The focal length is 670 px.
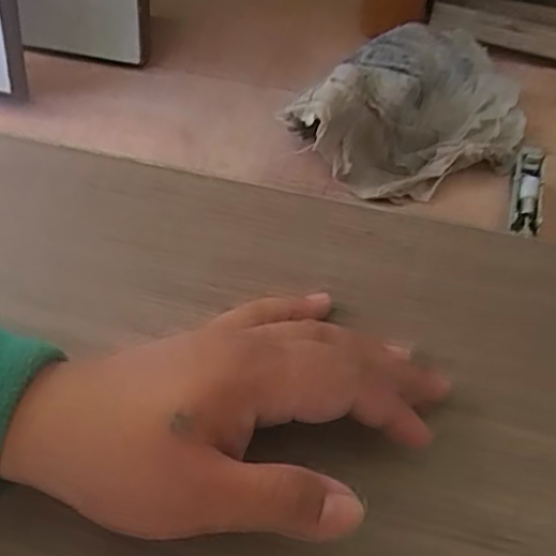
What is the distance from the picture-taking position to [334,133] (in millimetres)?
391

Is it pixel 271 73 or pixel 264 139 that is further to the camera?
pixel 271 73

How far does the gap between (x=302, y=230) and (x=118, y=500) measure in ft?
0.590

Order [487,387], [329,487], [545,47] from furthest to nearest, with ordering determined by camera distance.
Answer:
[545,47]
[487,387]
[329,487]

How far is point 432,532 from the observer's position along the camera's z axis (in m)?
0.275

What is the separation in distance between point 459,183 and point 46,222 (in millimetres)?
251

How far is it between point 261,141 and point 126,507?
27.0 cm

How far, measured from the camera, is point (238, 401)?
23.7 centimetres

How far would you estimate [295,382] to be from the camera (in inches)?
9.92

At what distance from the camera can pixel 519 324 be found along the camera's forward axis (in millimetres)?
336

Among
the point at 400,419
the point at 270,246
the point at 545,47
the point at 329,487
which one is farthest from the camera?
the point at 545,47

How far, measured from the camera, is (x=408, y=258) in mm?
351

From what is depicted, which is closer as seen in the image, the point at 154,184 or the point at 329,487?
the point at 329,487

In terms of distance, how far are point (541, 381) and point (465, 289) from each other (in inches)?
2.29

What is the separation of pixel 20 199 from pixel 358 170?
0.200 metres

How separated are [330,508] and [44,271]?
199mm

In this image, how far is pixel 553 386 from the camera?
1.046 feet

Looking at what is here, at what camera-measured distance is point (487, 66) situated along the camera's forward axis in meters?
0.480

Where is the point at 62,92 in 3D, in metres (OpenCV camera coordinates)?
(-0.151, -0.130, 0.469)

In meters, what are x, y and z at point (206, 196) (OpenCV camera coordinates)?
(-0.040, -0.046, 0.374)

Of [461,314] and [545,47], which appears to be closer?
[461,314]

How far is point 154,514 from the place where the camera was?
23.1 centimetres

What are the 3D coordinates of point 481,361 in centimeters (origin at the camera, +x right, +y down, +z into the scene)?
(9.8, 4.0, 32.0)
